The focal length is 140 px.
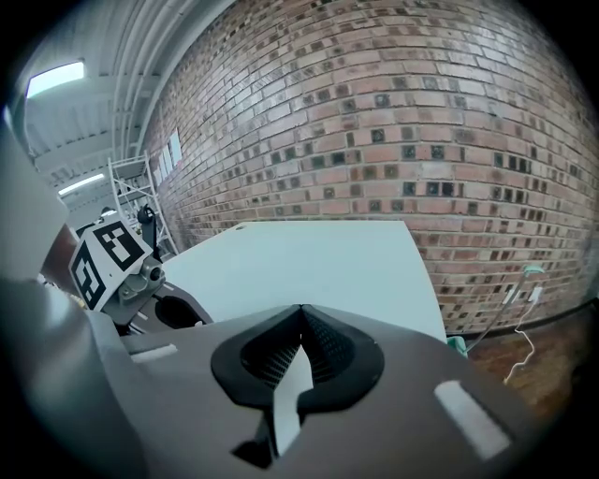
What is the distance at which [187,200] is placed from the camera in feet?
3.570

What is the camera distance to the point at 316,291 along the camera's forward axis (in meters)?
0.226

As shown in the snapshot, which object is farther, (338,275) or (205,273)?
(205,273)

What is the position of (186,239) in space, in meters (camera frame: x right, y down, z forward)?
(-1.411, 0.029, 1.470)

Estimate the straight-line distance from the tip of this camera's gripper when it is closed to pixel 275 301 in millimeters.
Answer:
130

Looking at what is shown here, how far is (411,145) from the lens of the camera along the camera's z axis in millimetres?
331

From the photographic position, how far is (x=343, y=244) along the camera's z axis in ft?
1.175

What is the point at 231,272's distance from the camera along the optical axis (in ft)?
1.068

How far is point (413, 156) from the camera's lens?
0.344 metres

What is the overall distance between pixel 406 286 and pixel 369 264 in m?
0.086

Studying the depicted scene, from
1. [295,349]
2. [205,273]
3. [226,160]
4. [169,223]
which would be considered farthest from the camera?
[169,223]

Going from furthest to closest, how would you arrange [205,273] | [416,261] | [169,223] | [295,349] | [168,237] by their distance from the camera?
1. [168,237]
2. [169,223]
3. [205,273]
4. [416,261]
5. [295,349]

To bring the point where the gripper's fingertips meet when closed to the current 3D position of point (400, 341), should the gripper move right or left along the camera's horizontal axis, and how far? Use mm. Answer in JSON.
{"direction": "right", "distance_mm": 50}

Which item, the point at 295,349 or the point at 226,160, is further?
the point at 226,160

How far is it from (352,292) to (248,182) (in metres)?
0.696

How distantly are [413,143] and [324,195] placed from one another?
1.184ft

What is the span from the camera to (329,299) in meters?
0.203

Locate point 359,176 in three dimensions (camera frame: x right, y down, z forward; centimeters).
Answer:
(20.6, -21.1, 45.0)

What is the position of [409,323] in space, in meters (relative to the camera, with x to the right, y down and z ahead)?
(0.137, 0.109, 0.135)

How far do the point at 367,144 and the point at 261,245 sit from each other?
0.484m

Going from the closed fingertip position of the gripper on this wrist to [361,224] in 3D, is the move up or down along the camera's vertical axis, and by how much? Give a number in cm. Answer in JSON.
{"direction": "up", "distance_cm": 9.3}

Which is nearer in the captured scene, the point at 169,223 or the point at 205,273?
the point at 205,273

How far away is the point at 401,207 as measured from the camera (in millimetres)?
425

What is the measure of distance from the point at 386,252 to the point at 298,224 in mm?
371

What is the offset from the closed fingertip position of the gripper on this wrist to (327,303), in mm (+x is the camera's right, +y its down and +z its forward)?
(46, 47, 91)

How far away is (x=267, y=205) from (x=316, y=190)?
0.274 m

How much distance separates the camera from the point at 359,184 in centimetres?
46.2
